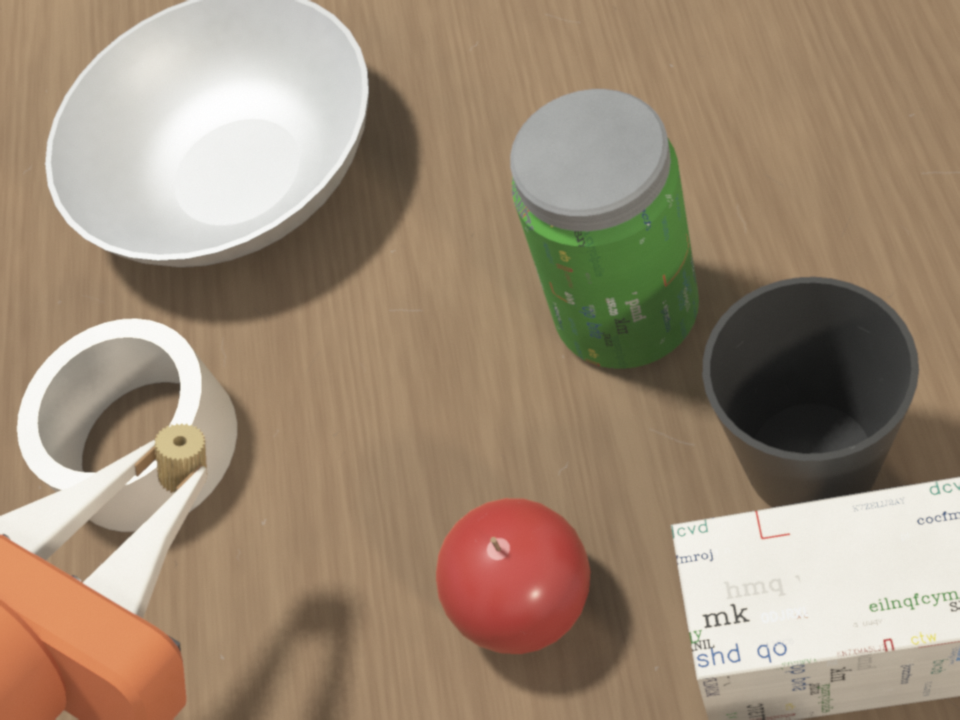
From the lens, the bowl at <209, 130> is about 81.6 cm away.
The distance between the lens and the gear at <178, 454> is 56.5 cm.
Along the camera's viewing axis, the cup at <810, 386> is 63.4 cm out.
Of point <136, 431> and point <644, 117>, the one sitting further away is point <136, 431>.
Point <881, 383> has a depth from the camera of 59.5 cm.
Of the two, point <558, 130> and point <221, 81>, the one nearest the camera is point <558, 130>.
Point <851, 429> is at a depth of 63.4 cm.
